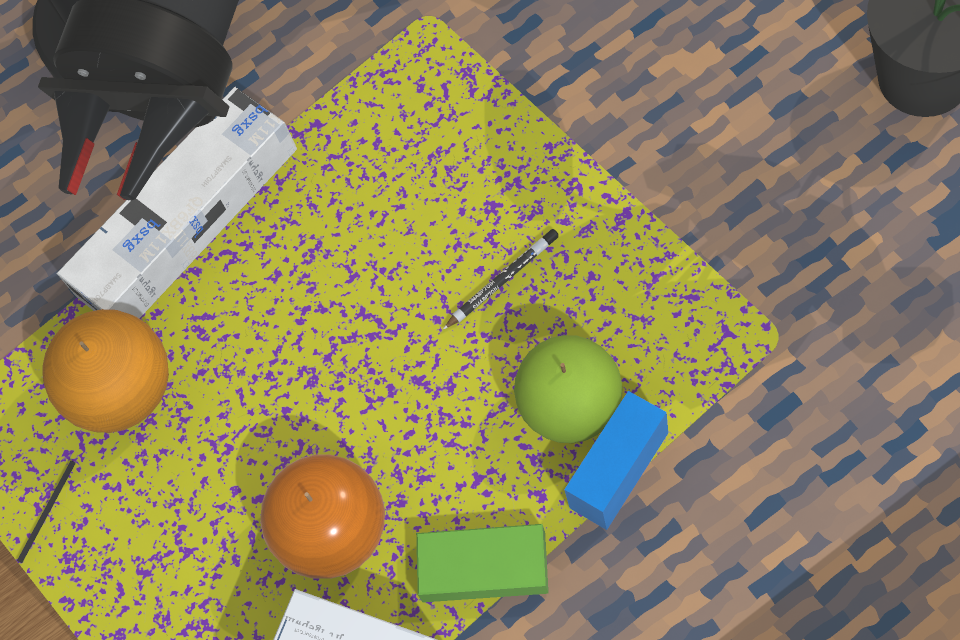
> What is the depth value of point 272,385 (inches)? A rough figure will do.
44
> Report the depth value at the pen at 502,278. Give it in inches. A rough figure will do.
44
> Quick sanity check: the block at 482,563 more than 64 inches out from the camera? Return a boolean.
false
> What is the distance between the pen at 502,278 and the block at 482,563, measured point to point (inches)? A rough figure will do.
8
